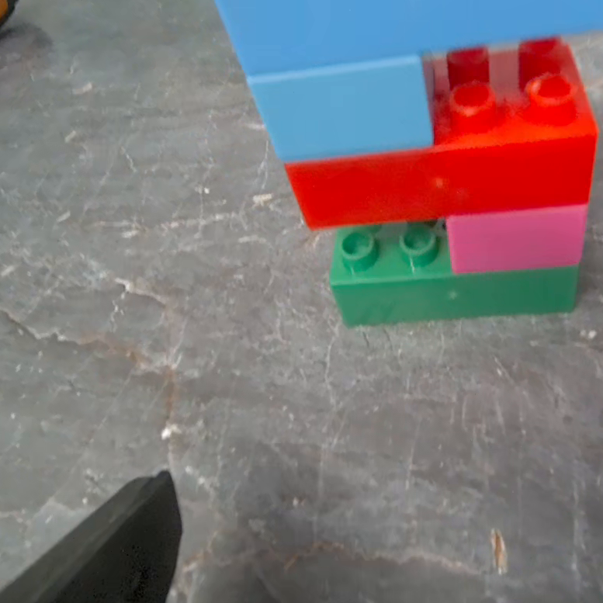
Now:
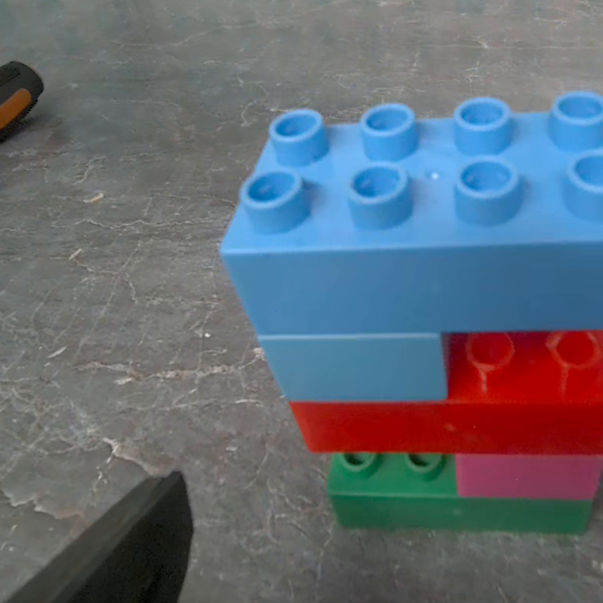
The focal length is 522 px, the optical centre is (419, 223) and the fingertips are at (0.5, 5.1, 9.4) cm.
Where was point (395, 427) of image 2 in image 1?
[386, 186]
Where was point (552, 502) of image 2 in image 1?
[540, 272]
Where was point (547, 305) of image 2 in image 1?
[519, 5]
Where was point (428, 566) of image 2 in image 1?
[429, 348]
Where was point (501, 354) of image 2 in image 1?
[482, 100]
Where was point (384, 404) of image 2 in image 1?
[374, 158]
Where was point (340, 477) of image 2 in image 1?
[341, 269]
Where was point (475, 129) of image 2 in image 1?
out of view
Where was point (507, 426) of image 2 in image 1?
[492, 176]
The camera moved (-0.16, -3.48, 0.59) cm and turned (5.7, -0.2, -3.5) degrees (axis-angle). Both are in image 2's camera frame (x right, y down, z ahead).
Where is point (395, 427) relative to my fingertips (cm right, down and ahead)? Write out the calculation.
Same point in image 1: (386, 186)
Lens distortion: small, but non-square pixels can throw off triangulation
Depth by eye ≈ 10.5 cm
Right of the camera ≈ -0.5 cm
Down from the camera ≈ 3.8 cm
From the fingertips = (right, down, depth) - fingertips = (-0.5, 3.8, 10.5) - (0.5, 5.1, 9.4) = (-1.0, -1.3, 1.1) cm
Between the fingers? no
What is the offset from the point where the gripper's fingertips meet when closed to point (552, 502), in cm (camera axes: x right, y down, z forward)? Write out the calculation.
Same point in image 1: (540, 272)
Lens distortion: small, but non-square pixels can throw off triangulation
Depth by eye ≈ 12.2 cm
Right of the camera ≈ 3.1 cm
Down from the camera ≈ 6.1 cm
From the fingertips = (right, down, depth) - fingertips = (3.1, 6.1, 12.2) - (0.5, 5.1, 9.4) = (2.6, 1.0, 2.8) cm
Between the fingers? no
